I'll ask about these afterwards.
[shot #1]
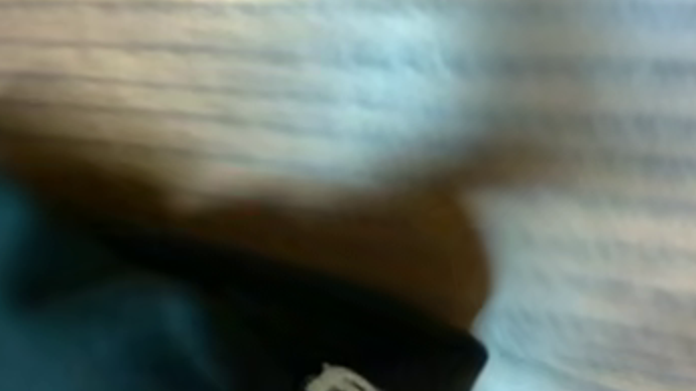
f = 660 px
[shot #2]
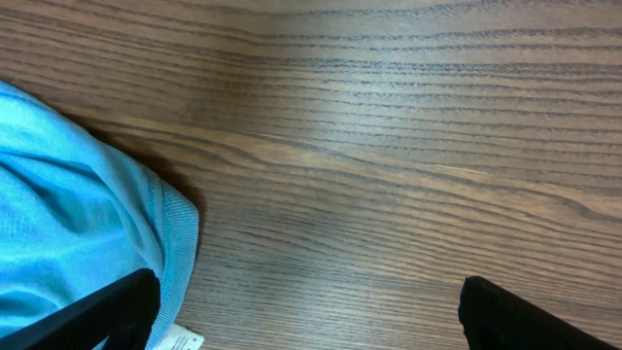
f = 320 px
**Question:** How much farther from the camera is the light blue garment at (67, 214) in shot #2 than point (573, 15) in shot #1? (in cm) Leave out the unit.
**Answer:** 4.8

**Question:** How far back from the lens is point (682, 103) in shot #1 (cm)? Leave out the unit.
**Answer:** 11.7

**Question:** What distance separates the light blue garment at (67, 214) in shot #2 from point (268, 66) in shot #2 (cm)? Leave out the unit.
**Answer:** 13.1

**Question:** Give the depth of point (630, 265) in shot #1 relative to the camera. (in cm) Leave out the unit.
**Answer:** 12.6

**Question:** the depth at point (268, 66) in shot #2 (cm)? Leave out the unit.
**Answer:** 16.3

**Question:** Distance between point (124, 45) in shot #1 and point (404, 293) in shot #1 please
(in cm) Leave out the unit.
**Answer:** 7.8

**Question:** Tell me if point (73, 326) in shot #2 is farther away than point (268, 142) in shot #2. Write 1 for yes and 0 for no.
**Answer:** 0

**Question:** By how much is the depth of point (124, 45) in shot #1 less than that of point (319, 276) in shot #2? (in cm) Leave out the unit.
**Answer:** 5.8

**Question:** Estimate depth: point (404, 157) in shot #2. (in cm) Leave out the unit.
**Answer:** 17.8

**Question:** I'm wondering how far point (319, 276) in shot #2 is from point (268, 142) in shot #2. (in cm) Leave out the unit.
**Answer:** 8.7

